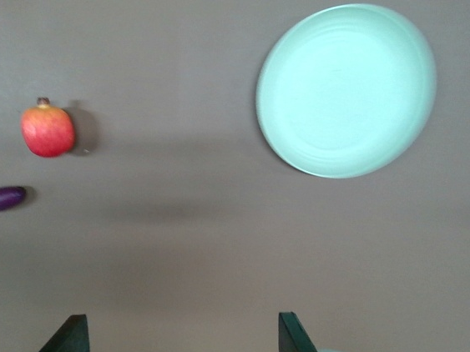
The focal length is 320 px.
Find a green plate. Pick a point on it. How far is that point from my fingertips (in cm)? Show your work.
Where the fingertips would meet: pixel (183, 319), depth: about 16.4 cm
Green plate: pixel (346, 91), depth: about 45.2 cm
Ahead = object depth - fingertip depth = 45.2 - 16.4 = 28.8 cm
Right of the fingertips: about 21.1 cm
Down from the fingertips: about -21.5 cm
Straight-line distance = sqrt(ahead^2 + right^2 + down^2) = sqrt(28.8^2 + 21.1^2 + (-21.5)^2) = 41.7 cm
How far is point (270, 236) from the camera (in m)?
0.530
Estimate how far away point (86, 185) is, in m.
0.547
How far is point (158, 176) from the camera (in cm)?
52.6
